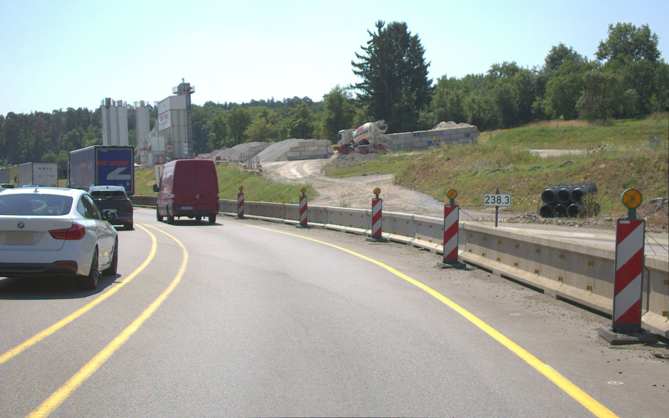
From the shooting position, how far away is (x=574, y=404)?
27.4ft

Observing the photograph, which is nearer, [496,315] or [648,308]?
[648,308]

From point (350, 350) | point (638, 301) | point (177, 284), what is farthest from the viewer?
point (177, 284)

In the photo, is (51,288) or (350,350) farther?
(51,288)

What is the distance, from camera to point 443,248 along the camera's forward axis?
2719 centimetres

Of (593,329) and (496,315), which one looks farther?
(496,315)

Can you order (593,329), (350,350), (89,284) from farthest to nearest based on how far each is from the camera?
(89,284) > (593,329) > (350,350)

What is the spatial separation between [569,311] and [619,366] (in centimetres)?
440

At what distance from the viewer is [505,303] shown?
15.5m

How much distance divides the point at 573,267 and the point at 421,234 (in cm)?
1486

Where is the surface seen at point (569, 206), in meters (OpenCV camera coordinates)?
(11.99, 0.08, 60.45)

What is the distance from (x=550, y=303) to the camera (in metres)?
15.4

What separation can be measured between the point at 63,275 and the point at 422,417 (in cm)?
898

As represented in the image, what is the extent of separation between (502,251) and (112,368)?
12423 mm

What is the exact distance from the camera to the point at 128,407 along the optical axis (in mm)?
8178

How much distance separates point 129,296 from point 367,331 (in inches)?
190

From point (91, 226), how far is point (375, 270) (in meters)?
6.54

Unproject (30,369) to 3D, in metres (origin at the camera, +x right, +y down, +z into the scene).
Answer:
(-2.47, 1.34, 9.78)

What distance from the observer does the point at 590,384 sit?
9.16 metres

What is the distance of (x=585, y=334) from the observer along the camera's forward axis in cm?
1238

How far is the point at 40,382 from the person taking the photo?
9.06m

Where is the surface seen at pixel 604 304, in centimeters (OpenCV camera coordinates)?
(323, 117, 1415)

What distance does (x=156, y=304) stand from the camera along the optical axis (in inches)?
592
